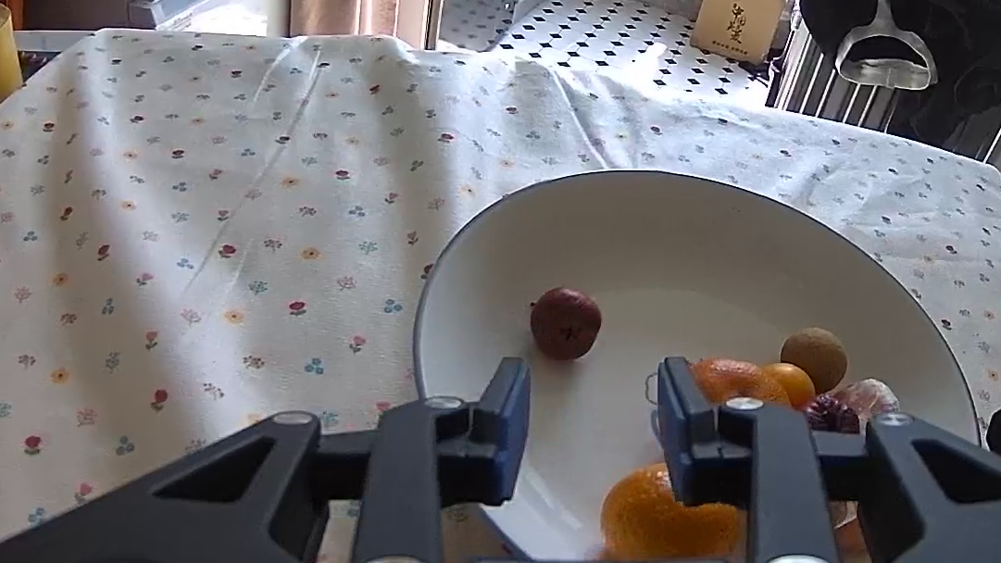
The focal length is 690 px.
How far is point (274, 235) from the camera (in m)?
0.272
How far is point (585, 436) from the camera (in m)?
0.226
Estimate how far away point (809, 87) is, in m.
1.221
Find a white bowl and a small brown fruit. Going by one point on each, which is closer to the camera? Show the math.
White bowl: at (694, 267), depth ≈ 29.3 cm
Small brown fruit: at (566, 318), depth ≈ 24.2 cm
Comparison: 24.2 < 29.3
Closer: small brown fruit
